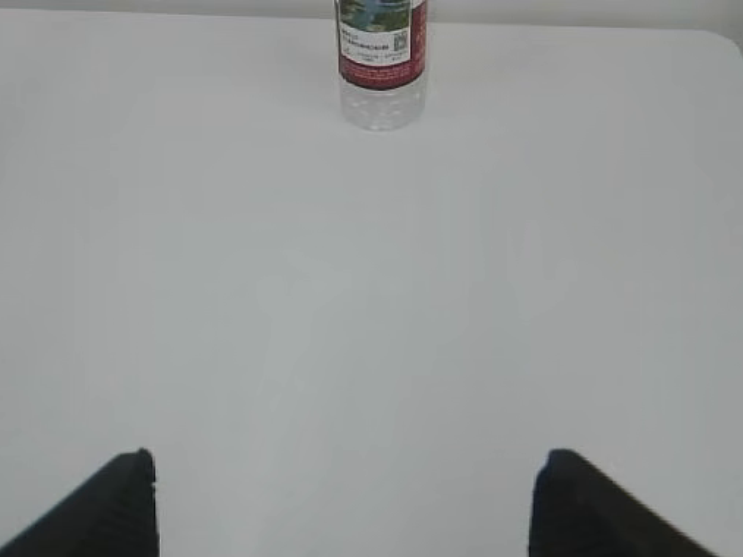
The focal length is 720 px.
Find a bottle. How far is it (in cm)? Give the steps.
Position in the image: (380, 32)
Edge pixels: (339, 65), (424, 65)
Size in pixels = 424 - 339 = 85 px
Physical size ~ 5.9 cm
Depth = focal length * physical size / size in pixels = 720 * 5.9 / 85 = 50.0 cm
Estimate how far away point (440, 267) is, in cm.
44.3
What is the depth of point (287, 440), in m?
0.373
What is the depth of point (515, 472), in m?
0.356
